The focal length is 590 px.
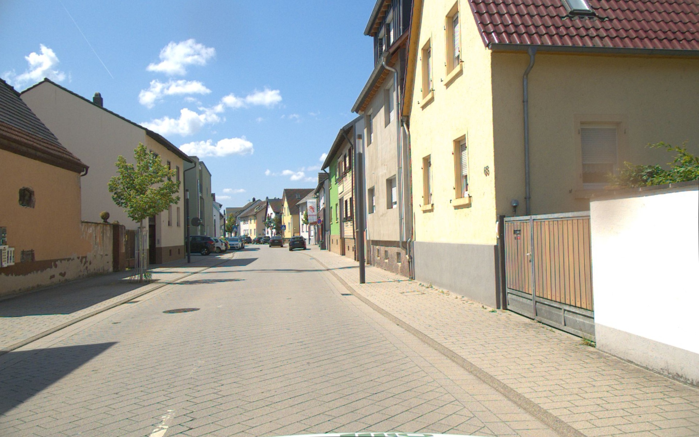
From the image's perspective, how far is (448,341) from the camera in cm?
816

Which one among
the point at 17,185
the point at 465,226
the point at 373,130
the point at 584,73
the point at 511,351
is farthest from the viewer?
the point at 373,130

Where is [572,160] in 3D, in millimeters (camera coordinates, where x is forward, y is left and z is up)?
(11692, -4313, 1029)

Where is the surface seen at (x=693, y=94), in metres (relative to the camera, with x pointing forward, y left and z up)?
(12.23, -7.04, 2.39)

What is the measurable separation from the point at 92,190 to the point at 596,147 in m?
28.4

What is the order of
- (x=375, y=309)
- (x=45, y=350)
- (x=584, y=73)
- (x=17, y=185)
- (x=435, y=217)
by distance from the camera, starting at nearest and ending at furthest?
(x=45, y=350)
(x=584, y=73)
(x=375, y=309)
(x=435, y=217)
(x=17, y=185)

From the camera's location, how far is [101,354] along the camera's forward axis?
8103 mm

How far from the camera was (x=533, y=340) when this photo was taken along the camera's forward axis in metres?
7.92

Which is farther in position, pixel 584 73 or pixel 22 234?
pixel 22 234

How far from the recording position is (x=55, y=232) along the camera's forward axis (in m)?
20.2

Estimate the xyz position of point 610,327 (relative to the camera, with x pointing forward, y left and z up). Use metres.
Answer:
(7.05, -3.06, -1.29)

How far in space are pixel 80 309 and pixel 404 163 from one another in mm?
10232

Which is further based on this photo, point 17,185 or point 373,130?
point 373,130

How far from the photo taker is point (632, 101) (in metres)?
12.0

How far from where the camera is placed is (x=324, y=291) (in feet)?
54.8

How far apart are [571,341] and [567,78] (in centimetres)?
595

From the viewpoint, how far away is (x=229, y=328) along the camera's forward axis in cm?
982

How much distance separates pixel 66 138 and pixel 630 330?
32263 millimetres

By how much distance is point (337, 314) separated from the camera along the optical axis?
1151 cm

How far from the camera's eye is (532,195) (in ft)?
37.6

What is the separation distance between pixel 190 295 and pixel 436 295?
280 inches

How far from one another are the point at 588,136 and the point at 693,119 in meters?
2.35

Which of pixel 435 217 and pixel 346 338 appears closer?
pixel 346 338
